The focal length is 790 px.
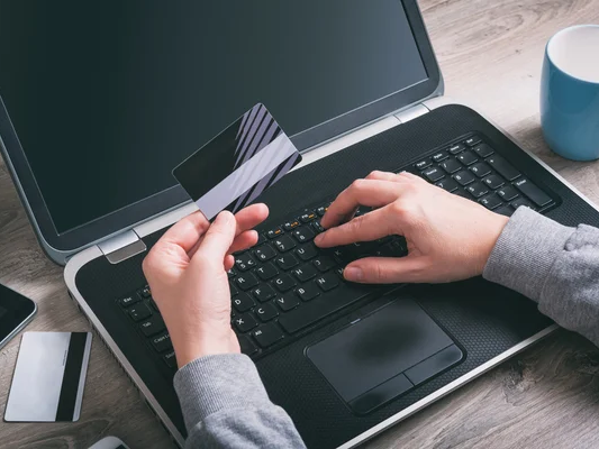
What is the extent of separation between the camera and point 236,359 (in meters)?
0.70

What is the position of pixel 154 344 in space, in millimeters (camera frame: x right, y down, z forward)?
(-143, 118, 781)

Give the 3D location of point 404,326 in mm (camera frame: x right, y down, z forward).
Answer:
(106, 103, 798)

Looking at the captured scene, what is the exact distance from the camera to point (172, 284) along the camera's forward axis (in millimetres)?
715

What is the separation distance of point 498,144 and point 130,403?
0.54 metres

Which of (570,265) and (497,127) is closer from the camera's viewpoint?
(570,265)

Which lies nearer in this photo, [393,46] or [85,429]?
[85,429]

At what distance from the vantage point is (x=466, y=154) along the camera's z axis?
95 cm

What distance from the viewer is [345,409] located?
737 mm

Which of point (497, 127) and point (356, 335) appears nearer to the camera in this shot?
point (356, 335)

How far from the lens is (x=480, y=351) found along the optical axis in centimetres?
78

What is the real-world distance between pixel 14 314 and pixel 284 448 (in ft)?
1.17

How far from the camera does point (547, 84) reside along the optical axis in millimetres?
943

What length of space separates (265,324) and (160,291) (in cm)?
12

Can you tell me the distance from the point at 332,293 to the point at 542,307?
0.70 feet

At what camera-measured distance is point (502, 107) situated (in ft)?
3.53

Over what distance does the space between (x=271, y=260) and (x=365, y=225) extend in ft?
0.35

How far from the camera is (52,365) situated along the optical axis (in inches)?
31.9

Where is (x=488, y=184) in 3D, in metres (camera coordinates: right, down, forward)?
(0.22, -0.05, 0.92)

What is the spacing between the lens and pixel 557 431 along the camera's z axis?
744mm

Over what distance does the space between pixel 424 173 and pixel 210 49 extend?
0.94 ft
